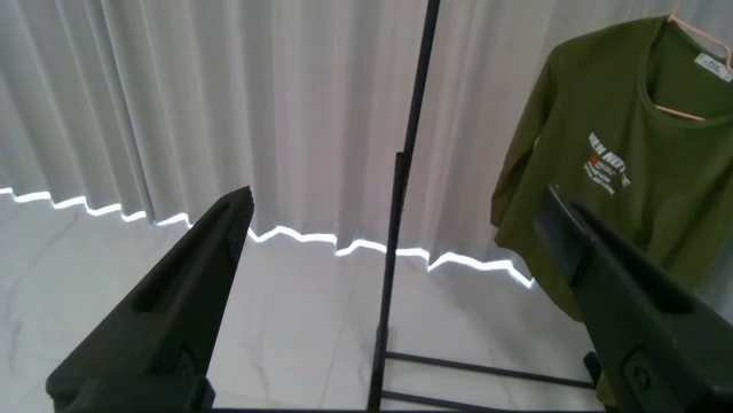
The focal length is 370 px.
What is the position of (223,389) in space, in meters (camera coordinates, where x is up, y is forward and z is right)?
(-0.523, 1.069, -0.404)

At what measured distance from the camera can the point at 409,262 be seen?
5.341 feet

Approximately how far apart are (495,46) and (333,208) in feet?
2.923

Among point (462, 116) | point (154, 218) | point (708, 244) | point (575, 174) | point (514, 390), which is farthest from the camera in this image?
point (154, 218)

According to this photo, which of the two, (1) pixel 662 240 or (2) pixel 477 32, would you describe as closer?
(1) pixel 662 240

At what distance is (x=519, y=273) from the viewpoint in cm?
161.0

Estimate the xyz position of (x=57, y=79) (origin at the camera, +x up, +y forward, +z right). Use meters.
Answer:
(0.527, 1.487, -1.241)

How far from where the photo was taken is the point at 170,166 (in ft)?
5.373

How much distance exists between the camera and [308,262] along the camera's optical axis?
5.199ft

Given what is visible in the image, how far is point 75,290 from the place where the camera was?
1.353 metres

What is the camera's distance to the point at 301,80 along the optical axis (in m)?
1.400

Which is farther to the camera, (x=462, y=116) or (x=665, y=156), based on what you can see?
(x=462, y=116)

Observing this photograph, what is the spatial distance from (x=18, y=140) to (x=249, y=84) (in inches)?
47.59

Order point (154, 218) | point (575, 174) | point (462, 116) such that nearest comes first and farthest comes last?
point (575, 174) → point (462, 116) → point (154, 218)

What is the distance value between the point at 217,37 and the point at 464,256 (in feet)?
4.396

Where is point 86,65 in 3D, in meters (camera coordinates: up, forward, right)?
(0.553, 1.413, -1.069)

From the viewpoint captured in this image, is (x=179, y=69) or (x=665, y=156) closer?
(x=665, y=156)

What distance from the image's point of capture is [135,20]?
1.315 metres

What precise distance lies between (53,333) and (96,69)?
0.969m

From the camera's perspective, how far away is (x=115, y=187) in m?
1.727

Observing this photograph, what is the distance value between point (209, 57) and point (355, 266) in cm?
99.7

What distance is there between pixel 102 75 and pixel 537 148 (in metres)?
1.576

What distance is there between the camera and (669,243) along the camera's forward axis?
619 millimetres
